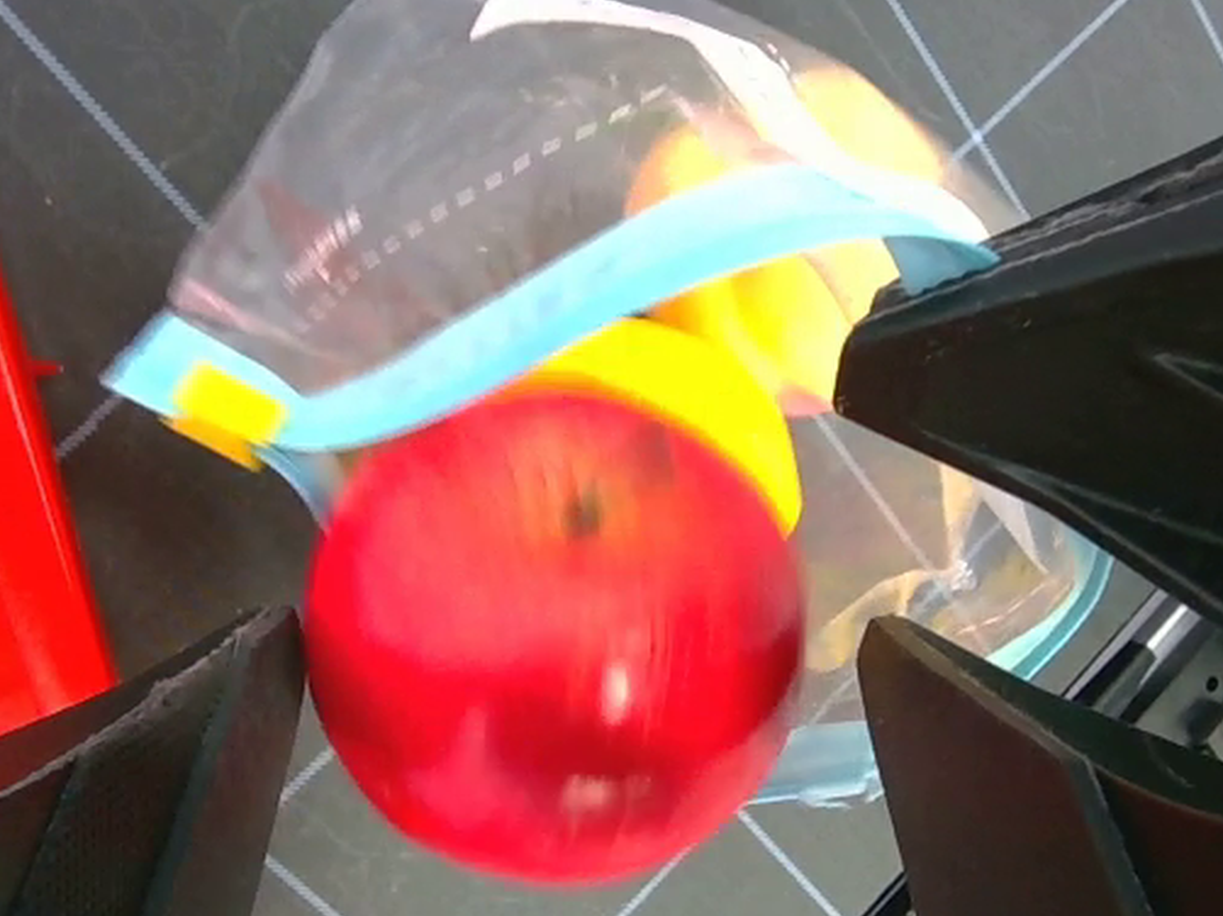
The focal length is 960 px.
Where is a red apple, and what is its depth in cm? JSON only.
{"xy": [556, 610], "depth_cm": 12.2}
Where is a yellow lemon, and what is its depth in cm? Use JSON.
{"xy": [654, 366], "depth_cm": 15.7}
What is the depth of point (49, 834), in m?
0.08
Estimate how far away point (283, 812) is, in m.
0.27
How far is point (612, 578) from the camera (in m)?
0.12
